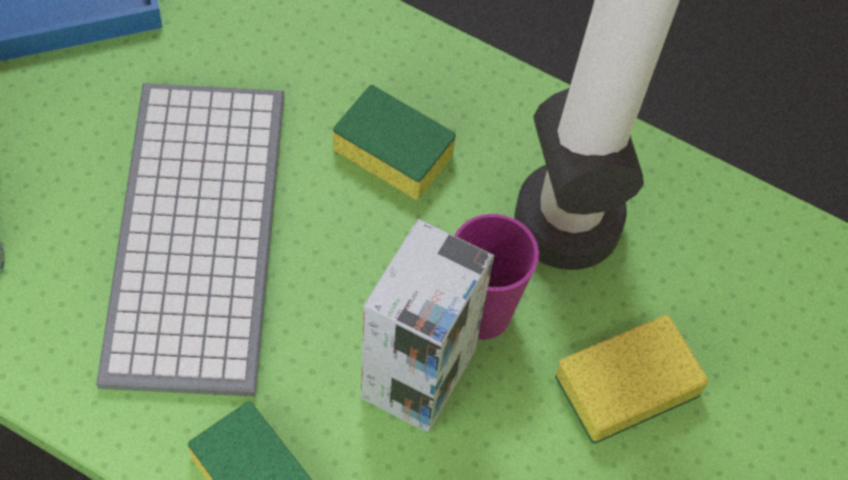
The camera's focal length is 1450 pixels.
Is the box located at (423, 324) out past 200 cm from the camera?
no

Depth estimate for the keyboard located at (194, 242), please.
125 cm

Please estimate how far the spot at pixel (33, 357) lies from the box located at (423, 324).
36 cm

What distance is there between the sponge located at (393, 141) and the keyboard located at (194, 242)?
20 cm

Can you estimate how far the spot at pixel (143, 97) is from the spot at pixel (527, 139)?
35 cm

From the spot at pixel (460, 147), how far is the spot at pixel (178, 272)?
28 cm

